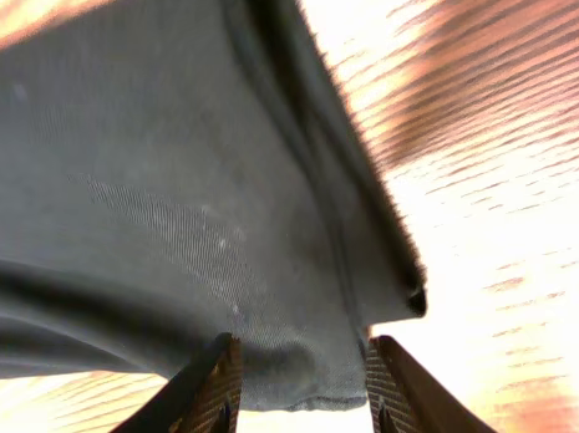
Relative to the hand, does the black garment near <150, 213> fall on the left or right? Left
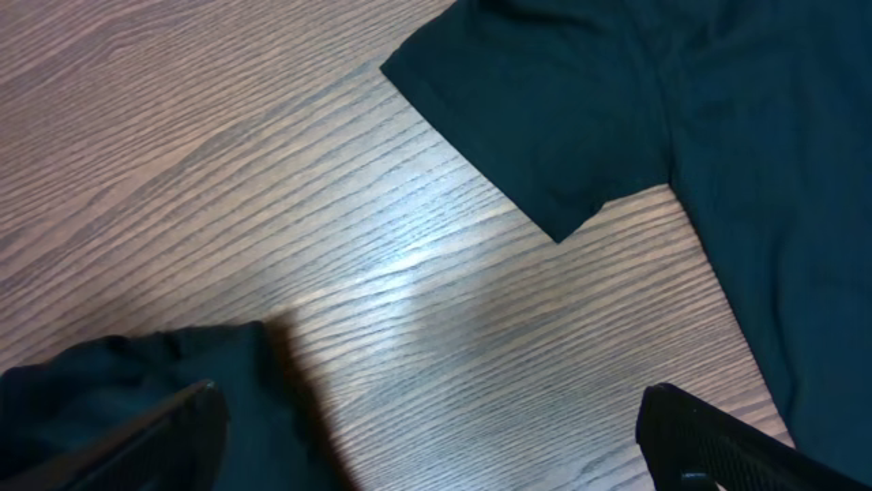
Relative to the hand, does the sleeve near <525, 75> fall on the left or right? Right
